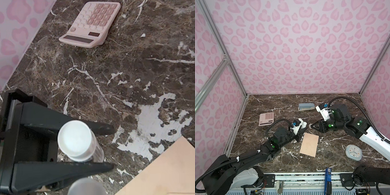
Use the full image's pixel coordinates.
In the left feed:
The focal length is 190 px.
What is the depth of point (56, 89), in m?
0.514
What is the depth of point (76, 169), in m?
0.145
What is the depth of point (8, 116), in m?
0.180
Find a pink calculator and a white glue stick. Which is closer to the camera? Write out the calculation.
Pink calculator: at (89, 23), depth: about 49.3 cm
White glue stick: at (75, 139), depth: about 12.8 cm
Compare the depths: 12.8 < 49.3
Answer: white glue stick
